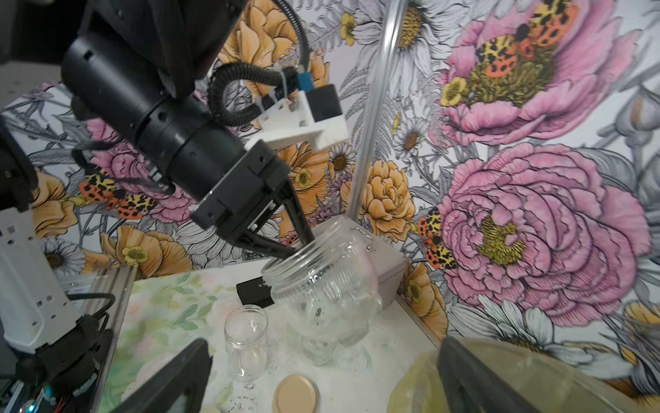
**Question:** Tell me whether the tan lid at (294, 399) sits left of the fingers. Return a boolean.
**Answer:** true

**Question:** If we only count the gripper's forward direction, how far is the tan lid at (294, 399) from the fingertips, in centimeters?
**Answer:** approx. 18.5 cm

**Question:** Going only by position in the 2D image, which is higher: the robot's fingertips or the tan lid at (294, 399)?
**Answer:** the robot's fingertips

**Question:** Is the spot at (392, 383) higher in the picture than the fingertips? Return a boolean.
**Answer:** false

